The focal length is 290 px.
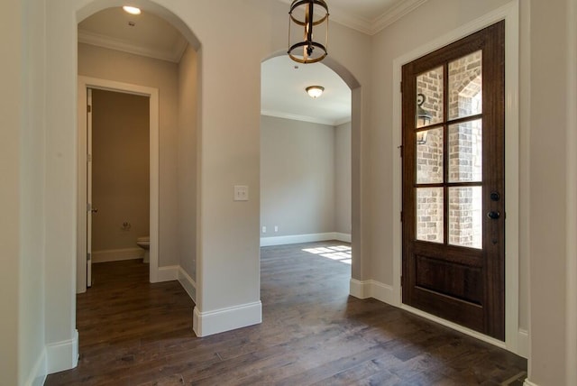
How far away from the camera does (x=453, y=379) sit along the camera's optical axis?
5.97 ft

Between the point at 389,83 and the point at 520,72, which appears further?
the point at 389,83

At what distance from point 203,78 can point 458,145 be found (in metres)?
2.24

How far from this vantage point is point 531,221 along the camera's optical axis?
5.29 feet

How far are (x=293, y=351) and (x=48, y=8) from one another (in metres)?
2.86

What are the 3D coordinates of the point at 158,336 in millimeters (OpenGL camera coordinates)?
(-1048, -1157, -2332)

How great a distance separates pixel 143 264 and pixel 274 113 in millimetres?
4080

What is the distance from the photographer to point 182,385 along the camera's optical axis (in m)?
1.73

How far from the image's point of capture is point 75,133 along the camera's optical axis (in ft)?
6.49

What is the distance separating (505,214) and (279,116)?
526cm

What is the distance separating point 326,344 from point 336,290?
1.29 meters

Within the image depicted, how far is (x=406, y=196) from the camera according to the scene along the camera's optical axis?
2.92 m

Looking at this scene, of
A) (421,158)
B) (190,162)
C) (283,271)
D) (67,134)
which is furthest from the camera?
(283,271)

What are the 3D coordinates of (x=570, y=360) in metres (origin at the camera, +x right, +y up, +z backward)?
(1.42, -0.84, -1.46)

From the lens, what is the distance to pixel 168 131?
12.8 ft

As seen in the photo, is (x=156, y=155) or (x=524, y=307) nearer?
(x=524, y=307)

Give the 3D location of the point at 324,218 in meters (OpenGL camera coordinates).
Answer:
(0.90, -0.65, -7.34)

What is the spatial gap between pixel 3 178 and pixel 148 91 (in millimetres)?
2733

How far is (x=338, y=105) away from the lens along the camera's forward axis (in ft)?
19.9

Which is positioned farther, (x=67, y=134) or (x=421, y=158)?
(x=421, y=158)

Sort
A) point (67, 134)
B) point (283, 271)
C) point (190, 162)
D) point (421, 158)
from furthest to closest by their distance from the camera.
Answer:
point (283, 271) > point (190, 162) > point (421, 158) > point (67, 134)

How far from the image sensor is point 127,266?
4.56 metres

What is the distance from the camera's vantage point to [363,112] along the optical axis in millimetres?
3281
